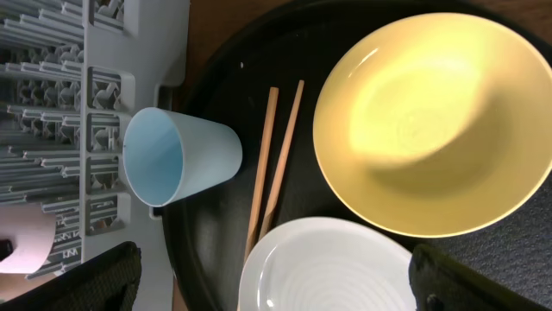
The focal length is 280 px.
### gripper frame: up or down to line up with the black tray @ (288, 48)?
In the tool frame, the vertical direction toward the black tray @ (288, 48) is up.

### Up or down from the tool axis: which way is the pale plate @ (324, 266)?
In the gripper frame, pointing straight at the pale plate @ (324, 266) requires the gripper to move down.

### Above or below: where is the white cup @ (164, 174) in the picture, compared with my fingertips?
The white cup @ (164, 174) appears above the fingertips in the picture.

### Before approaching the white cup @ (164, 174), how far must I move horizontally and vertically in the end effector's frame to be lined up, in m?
The in-plane displacement from the gripper axis to the white cup @ (164, 174) amounts to 0.101 metres to the left and 0.051 metres down.

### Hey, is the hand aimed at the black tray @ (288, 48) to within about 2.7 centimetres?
No

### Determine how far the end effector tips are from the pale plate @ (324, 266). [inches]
roughly 6.2 inches

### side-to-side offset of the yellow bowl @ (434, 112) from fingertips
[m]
Approximately 0.107 metres to the right.

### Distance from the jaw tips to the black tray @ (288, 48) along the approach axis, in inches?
Close to 7.4 inches.

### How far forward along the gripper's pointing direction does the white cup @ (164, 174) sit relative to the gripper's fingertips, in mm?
153 millimetres along the approach axis.

